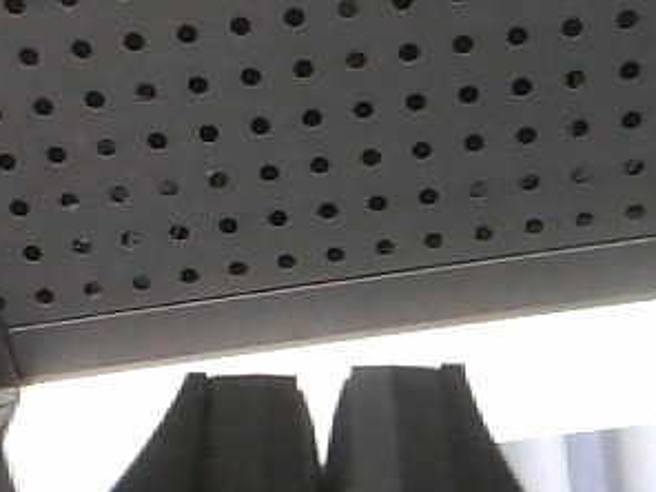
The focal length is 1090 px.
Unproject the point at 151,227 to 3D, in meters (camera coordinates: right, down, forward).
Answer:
(-0.055, -0.006, 0.343)

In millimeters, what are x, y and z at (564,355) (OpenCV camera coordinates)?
(75, 35, 352)

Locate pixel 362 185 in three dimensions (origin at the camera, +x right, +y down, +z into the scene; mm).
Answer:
(11, -19, 337)

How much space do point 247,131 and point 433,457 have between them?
0.241 metres

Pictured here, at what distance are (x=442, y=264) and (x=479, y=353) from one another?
1.25 inches

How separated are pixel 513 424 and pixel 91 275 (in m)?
0.141

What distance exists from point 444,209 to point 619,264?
0.060 meters

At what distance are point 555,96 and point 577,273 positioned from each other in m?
0.062

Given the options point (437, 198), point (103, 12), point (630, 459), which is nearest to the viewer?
point (103, 12)

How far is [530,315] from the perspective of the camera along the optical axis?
36.0 cm

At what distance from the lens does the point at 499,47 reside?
0.317 m

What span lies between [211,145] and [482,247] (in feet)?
0.300

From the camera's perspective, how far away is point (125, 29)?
312 mm

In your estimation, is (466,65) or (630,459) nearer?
(466,65)

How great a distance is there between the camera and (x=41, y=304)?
1.167ft

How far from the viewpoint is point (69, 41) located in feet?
1.028

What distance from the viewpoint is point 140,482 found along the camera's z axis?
9.0cm

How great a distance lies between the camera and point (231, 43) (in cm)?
31.5

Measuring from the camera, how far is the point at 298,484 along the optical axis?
93 millimetres

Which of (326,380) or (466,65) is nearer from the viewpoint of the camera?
(466,65)

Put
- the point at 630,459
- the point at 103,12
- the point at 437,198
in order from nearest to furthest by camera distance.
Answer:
1. the point at 103,12
2. the point at 437,198
3. the point at 630,459

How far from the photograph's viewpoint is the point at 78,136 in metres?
0.328

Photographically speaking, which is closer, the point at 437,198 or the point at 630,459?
the point at 437,198
